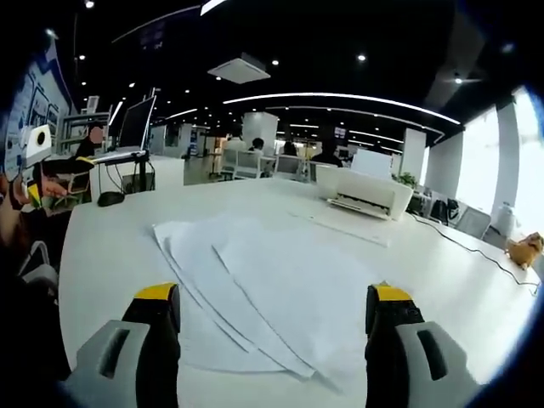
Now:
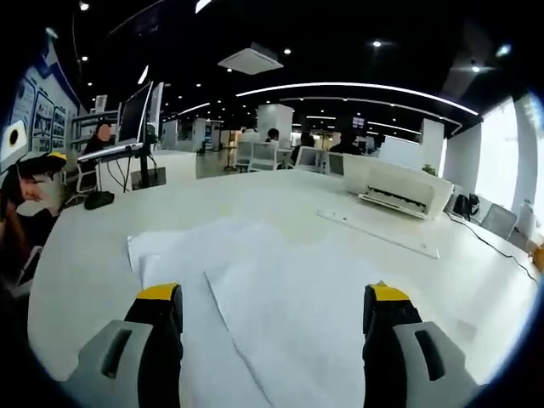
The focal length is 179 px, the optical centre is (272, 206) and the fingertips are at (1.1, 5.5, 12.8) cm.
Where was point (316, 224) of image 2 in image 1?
[290, 221]
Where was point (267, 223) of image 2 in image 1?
[252, 219]
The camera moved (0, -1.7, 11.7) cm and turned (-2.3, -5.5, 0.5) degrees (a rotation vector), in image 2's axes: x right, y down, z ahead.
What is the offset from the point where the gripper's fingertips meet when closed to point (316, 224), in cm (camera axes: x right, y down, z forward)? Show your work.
Same point in image 1: (290, 221)
Lens distortion: too large to triangulate
Estimated depth ≈ 34.7 cm
Right of the camera ≈ 8.7 cm
Down from the camera ≈ 3.6 cm
From the fingertips = (right, down, depth) − fingertips = (8.7, 3.6, 34.7) − (1.1, 5.5, 12.8) = (7.6, -1.9, 21.9) cm
Would the fingertips close on that exact spot? no
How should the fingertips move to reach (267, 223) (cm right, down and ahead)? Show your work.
Same point in image 1: (252, 219)
Lens distortion: small
Corrected for the turn = (252, 219) rotated by (2.3, 5.5, -0.5) degrees = (269, 212)
Disparity in y = 212 − 223 = -11 px
Pixels from centre = 212 − 206 = 6 px
Depth = (focal length × move down − pixels from centre × move ahead) / disparity = (179 × (-1.7) − 6 × 11.7) / (-11) = (-304.3 − 70.2) / (-11) = -374.5 / (-11) = 34.0 cm
Right of the camera = (x − centre x) × depth / focal length = (267 − 272) × 34.0 / 179 = -0.9 cm
Down from the camera = (y − centre y) × depth / focal length = (223 − 206) × 34.0 / 179 = 3.2 cm
From the fingertips = (right, down, depth) − fingertips = (-0.9, 3.2, 34.0) − (1.1, 5.5, 12.8) = (-2.0, -2.3, 21.2) cm
Would the fingertips close on that exact spot? no
